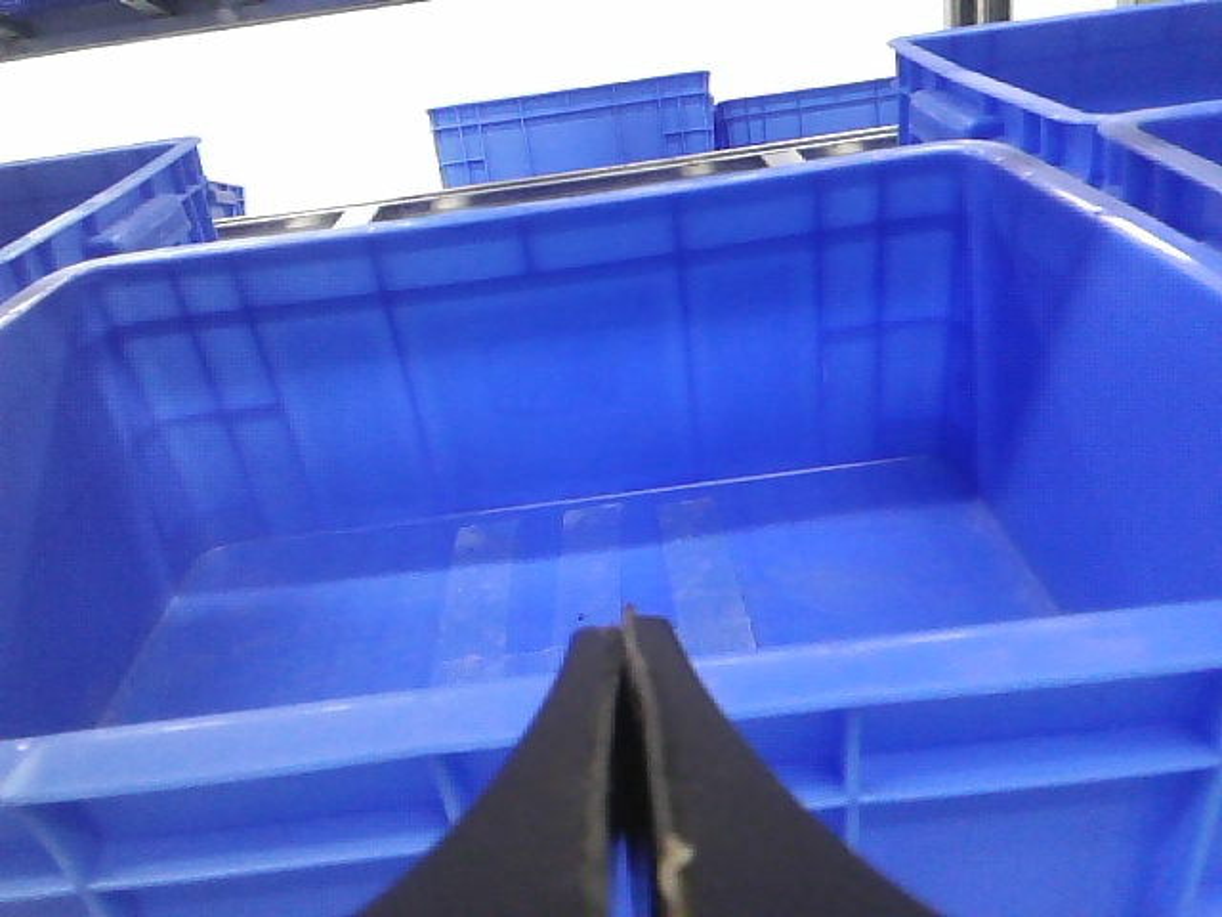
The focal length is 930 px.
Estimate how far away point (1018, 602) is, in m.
0.389
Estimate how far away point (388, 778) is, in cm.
16.7
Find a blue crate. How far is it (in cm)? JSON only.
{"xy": [642, 119], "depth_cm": 132.7}
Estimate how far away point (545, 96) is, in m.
1.313
